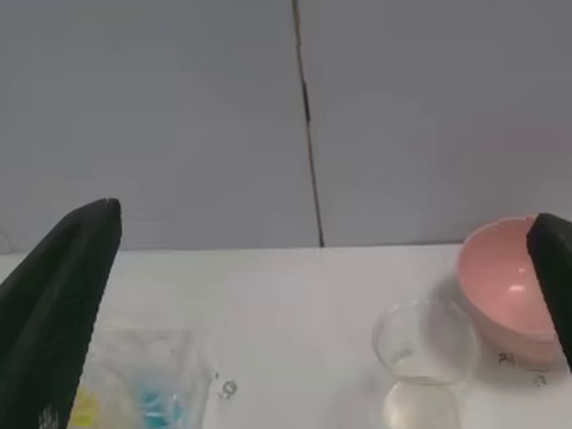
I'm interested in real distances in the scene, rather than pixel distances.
est. distance point (x=165, y=284) to point (x=476, y=43) ... 40.8 cm.
nearer the camera, point (x=121, y=263) or point (x=481, y=343) ... Point (x=481, y=343).
point (x=267, y=161) depth (from camera) ... 57.6 cm.
measured distance point (x=367, y=419) to point (x=481, y=343) ... 13.6 cm.
more distant: point (x=165, y=284) or point (x=190, y=56) ... Point (x=165, y=284).
point (x=476, y=43) distance from lens ... 47.7 cm.
point (x=367, y=419) depth from viewpoint ... 47.9 cm.
